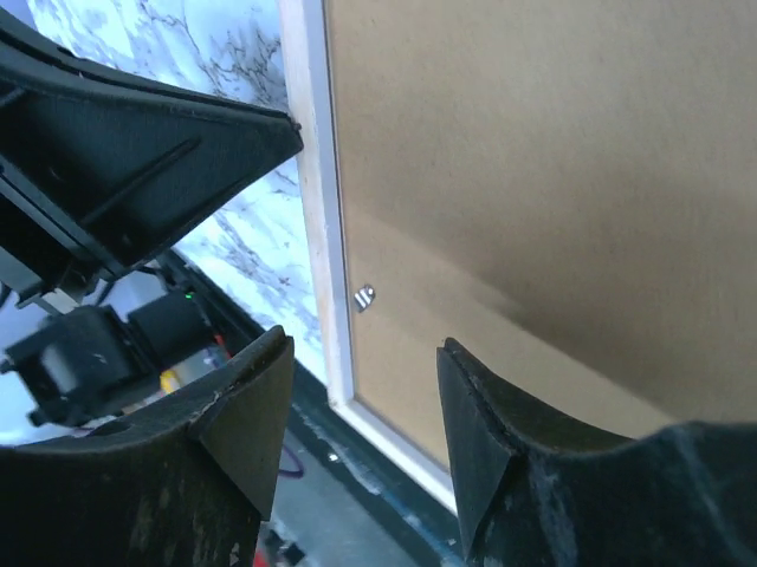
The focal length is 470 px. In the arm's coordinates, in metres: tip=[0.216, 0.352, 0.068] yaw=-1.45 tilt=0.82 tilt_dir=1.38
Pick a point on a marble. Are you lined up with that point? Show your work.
Marble: at (204, 46)
Going straight down, the gripper lands at: (451, 288)
Offset right in the image ≈ -0.169 m
Offset up in the image ≈ 0.064 m
Image right, in the arm's axes = (cos(yaw), sin(yaw)) = (cos(-1.45), sin(-1.45)) = (0.121, -0.993)
Image up, in the arm's axes = (-sin(yaw), cos(yaw)) = (0.993, 0.121)
Move = offset right * image right + offset up * image up = -0.169 * (0.121, -0.993) + 0.064 * (0.993, 0.121) = (0.043, 0.176) m
New position = tip + move = (0.216, 0.352) + (0.043, 0.176) = (0.259, 0.528) m
Distance to move = sqrt(0.043^2 + 0.176^2) = 0.181 m
Lined up (within 0.02 m)? 0.181 >= 0.02, so no
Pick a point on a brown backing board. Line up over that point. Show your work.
Brown backing board: at (548, 158)
Going straight down, the gripper lands at: (451, 288)
Offset right in the image ≈ 0.028 m
Offset up in the image ≈ 0.058 m
Image right, in the arm's axes = (cos(yaw), sin(yaw)) = (cos(-1.45), sin(-1.45)) = (0.121, -0.993)
Image up, in the arm's axes = (-sin(yaw), cos(yaw)) = (0.993, 0.121)
Move = offset right * image right + offset up * image up = 0.028 * (0.121, -0.993) + 0.058 * (0.993, 0.121) = (0.061, -0.021) m
New position = tip + move = (0.216, 0.352) + (0.061, -0.021) = (0.277, 0.331) m
Distance to move = sqrt(0.061^2 + (-0.021)^2) = 0.065 m
Already lined up (within 0.02 m)? 0.065 >= 0.02, so no
